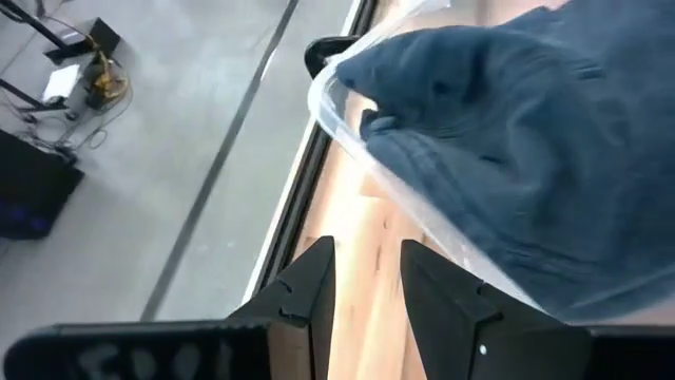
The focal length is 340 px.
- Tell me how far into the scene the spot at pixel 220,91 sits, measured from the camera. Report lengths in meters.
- The spot at pixel 220,91 sits about 2.033 m away.
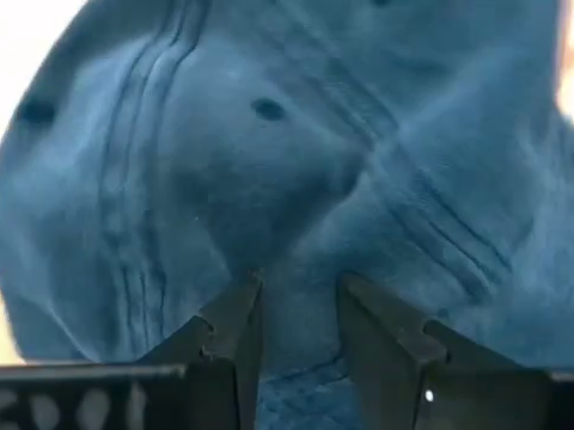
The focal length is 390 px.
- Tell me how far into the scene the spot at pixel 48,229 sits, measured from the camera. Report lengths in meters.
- The spot at pixel 48,229 sits about 0.104 m away.
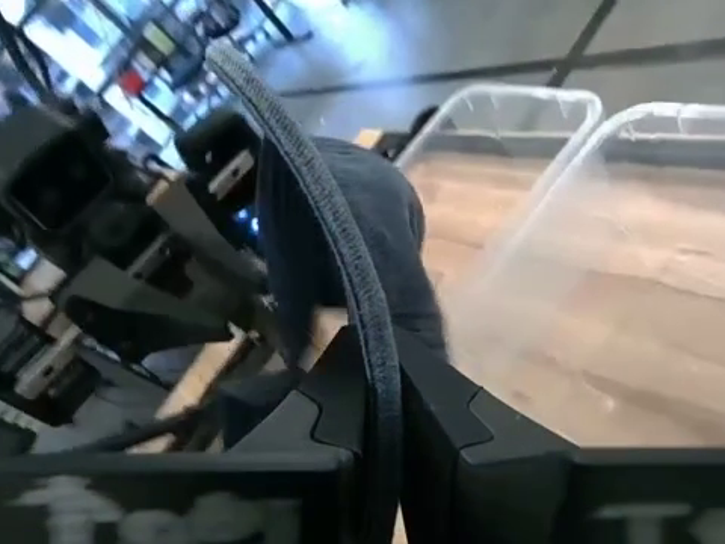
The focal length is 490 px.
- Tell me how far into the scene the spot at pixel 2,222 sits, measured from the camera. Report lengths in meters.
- The spot at pixel 2,222 sits about 0.255 m away.
